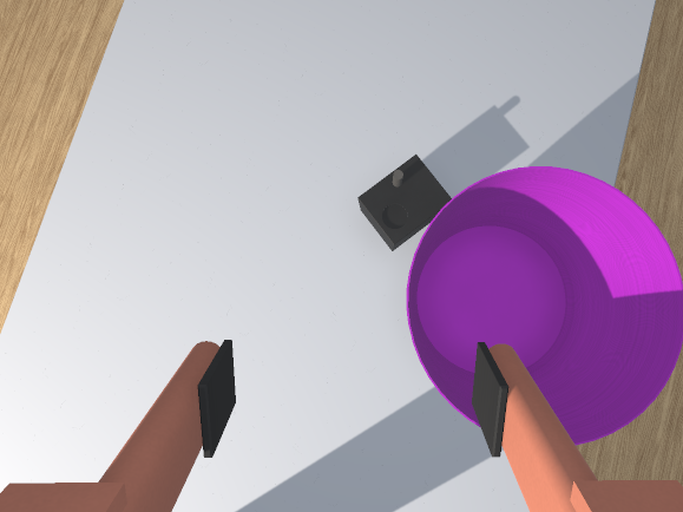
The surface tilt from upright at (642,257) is 5°.
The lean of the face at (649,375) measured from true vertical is 3°.
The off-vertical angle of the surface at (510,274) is 90°.
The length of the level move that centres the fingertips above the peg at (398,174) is 6 inches.
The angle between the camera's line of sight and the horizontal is 83°.
